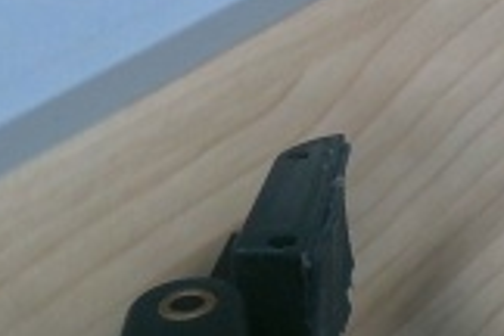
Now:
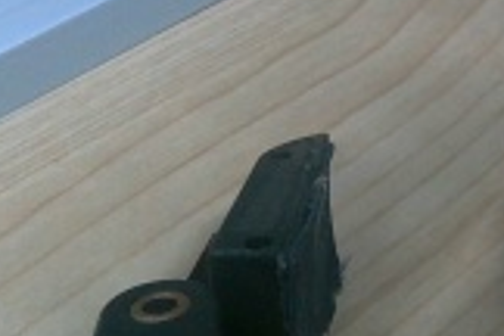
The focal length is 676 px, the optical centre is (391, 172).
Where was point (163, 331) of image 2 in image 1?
on the gripper
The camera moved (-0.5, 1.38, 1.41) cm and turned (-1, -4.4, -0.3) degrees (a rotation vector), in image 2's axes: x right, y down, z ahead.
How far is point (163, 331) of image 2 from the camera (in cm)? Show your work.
In image 1: it moves with the camera, so can't triangulate
Depth ≈ 6.5 cm
